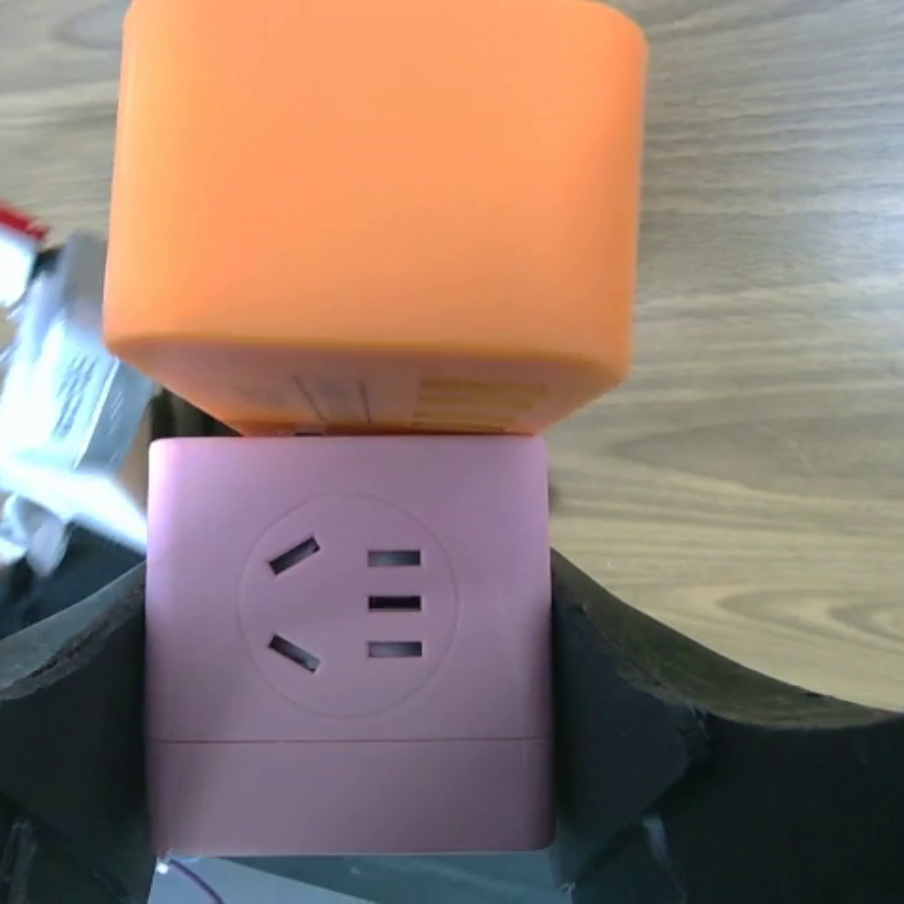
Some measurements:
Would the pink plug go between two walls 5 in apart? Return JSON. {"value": true}
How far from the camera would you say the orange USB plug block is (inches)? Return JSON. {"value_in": 2.8}
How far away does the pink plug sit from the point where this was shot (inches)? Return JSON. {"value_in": 4.1}
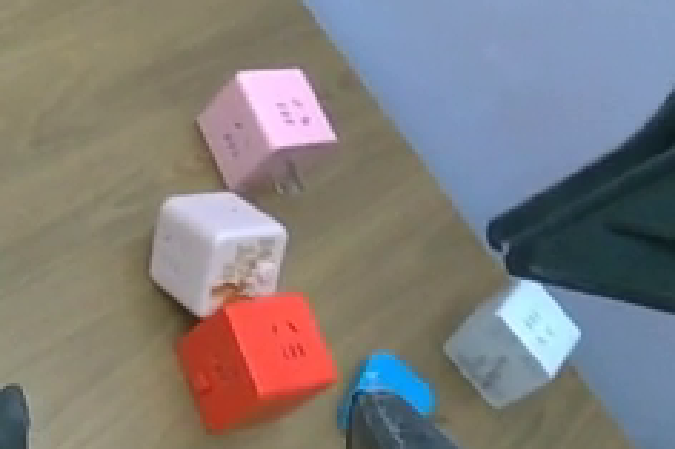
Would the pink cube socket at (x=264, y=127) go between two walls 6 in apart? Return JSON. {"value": true}
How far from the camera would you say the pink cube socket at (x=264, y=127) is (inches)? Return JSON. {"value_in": 28.1}
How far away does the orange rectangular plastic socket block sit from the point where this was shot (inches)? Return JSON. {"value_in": 24.5}
